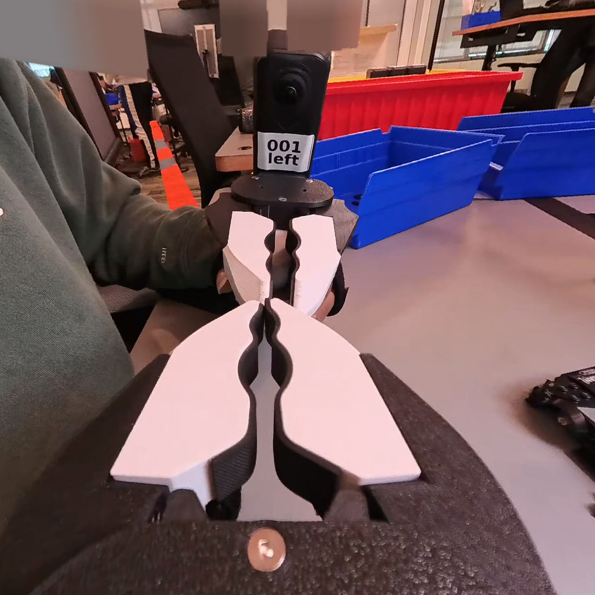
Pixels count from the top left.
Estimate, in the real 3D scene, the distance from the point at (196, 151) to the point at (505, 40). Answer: 3109 mm.
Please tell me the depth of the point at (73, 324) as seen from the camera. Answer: 205 mm.
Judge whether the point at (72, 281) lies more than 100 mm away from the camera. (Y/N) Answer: Y.
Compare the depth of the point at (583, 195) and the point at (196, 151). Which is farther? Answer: The point at (196, 151).
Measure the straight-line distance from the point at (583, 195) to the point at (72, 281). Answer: 769 mm.
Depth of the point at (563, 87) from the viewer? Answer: 3098 mm.
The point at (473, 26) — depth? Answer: 3211 mm.
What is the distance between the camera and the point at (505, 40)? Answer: 2901 mm.
